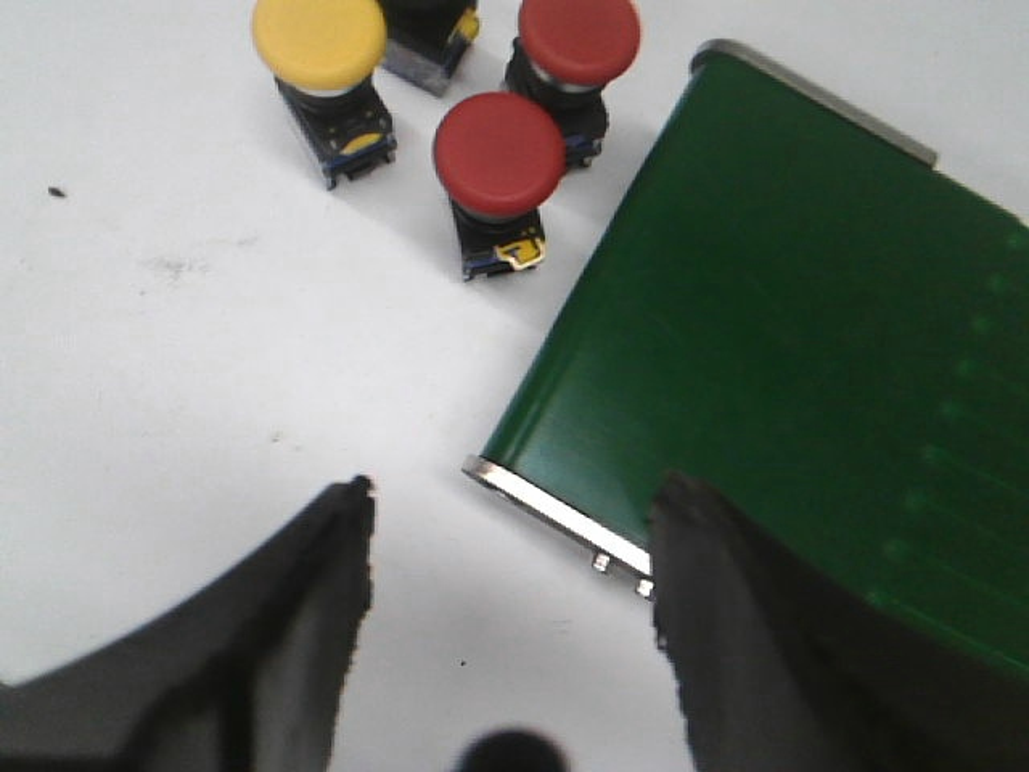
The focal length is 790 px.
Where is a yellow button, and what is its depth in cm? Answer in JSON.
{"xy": [319, 44], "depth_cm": 22.8}
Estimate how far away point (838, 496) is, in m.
0.23
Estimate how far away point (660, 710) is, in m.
0.27
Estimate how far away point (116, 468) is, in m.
0.27
